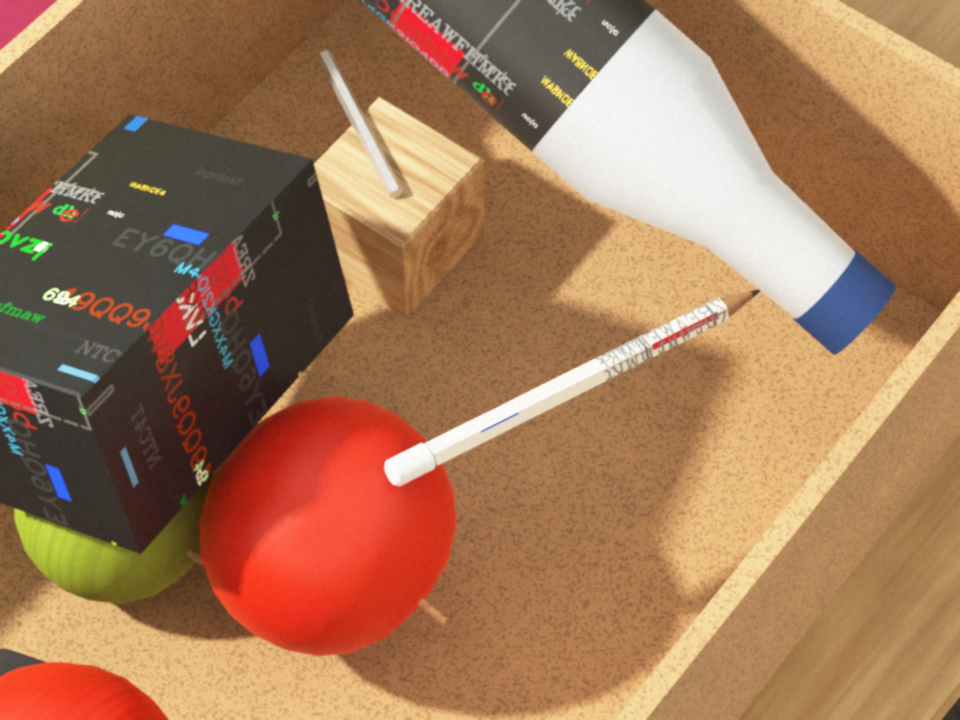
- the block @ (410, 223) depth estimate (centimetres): 80
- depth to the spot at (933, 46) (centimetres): 90
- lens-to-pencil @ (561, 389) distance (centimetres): 71
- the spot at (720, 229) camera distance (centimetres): 73
